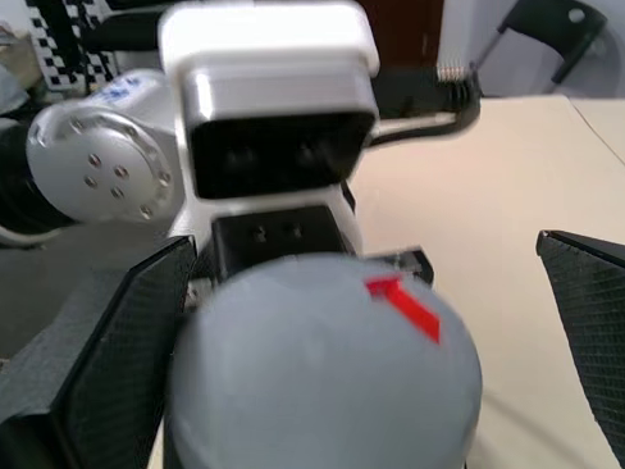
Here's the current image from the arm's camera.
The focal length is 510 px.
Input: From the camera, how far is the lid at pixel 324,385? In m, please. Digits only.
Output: 0.072
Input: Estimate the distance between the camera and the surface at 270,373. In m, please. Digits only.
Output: 0.074
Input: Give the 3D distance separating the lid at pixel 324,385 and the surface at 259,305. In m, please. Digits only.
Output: 0.019
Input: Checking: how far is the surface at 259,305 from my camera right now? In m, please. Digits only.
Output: 0.085
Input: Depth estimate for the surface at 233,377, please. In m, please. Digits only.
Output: 0.075
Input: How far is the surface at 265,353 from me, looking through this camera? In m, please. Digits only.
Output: 0.077
